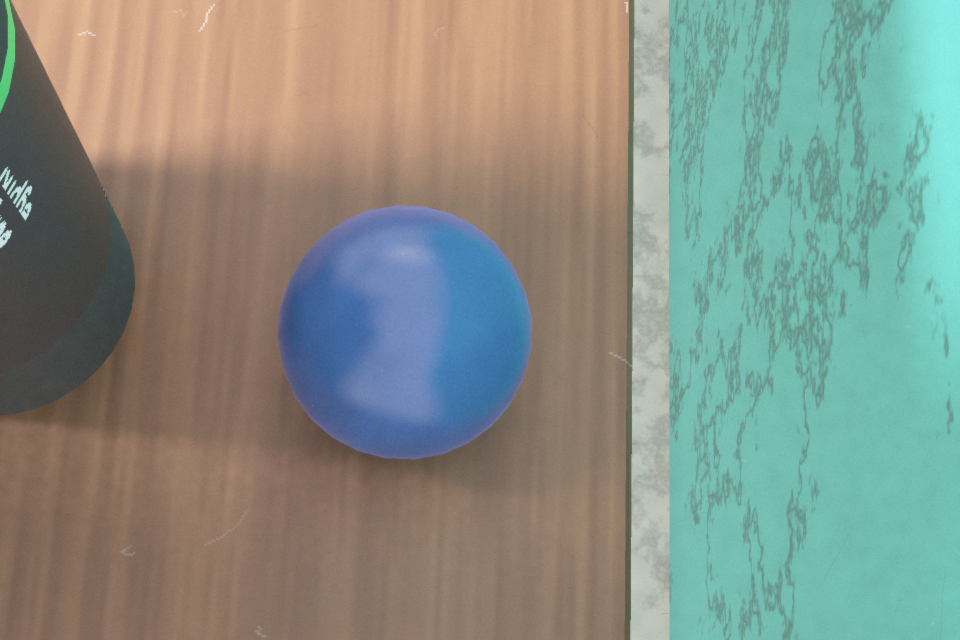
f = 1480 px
If I'm looking through this camera, how far away is the ball seen at x=404, y=332?
Answer:
357 mm
Please verify whether the lens is less than 320 mm from the surface at x=120, y=286.
Answer:
no
The surface at x=120, y=286 is how far from the ball seen at x=404, y=332?
Answer:
93 mm
How much farther off is the surface at x=561, y=34 than the surface at x=70, y=333?
Answer:
75 mm
Along the viewing direction, how far away is the surface at x=579, y=592?
Answer:
407 mm
Tell me the distance between the camera and the surface at x=97, y=233.
Answer:
370 mm
